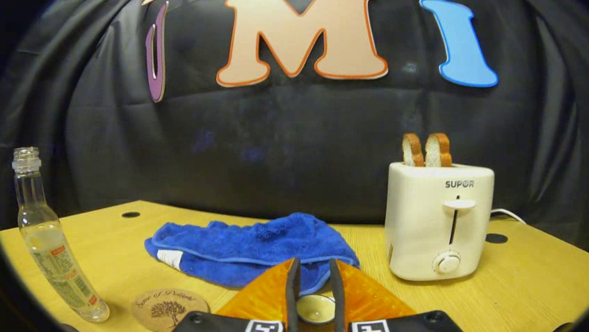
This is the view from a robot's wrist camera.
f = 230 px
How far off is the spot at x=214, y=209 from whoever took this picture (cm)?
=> I'd estimate 57.5 cm.
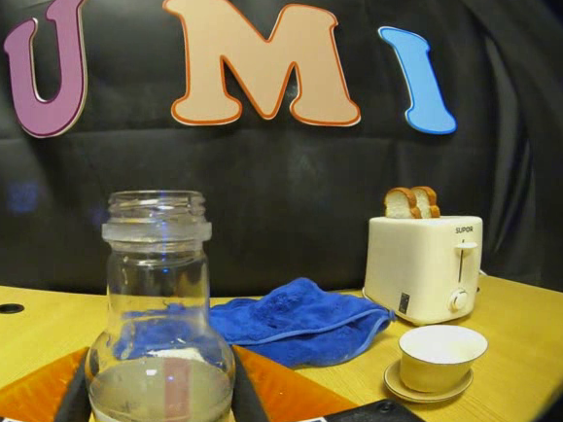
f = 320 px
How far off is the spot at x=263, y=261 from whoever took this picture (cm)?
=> I'd estimate 52.9 cm.
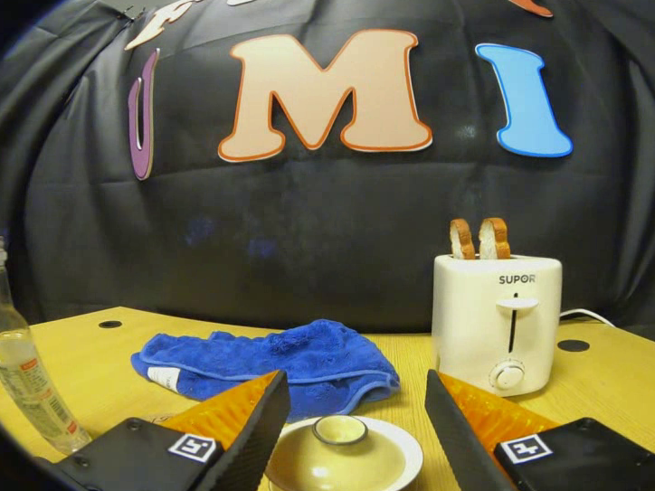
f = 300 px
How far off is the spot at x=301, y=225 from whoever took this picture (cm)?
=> I'd estimate 49.5 cm.
